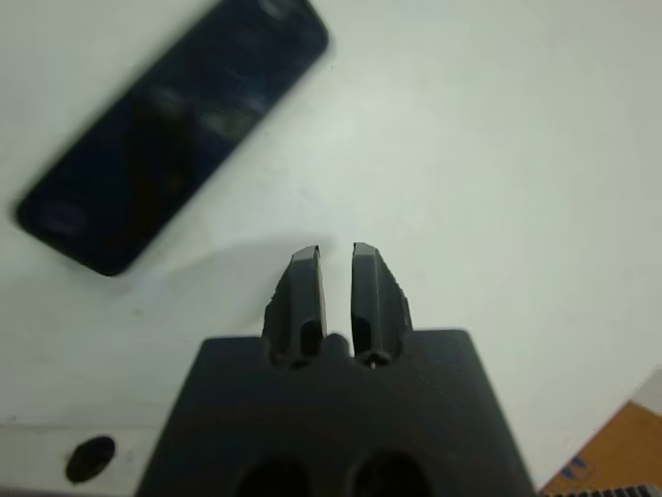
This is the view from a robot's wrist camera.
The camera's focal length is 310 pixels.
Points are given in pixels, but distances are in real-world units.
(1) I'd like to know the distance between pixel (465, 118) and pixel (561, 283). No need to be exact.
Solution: 16 cm
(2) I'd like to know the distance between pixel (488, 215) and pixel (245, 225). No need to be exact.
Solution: 13 cm
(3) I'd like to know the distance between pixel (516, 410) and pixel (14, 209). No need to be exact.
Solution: 33 cm
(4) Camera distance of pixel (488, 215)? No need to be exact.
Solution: Maybe 17 cm.
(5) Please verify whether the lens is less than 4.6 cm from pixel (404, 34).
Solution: Nope
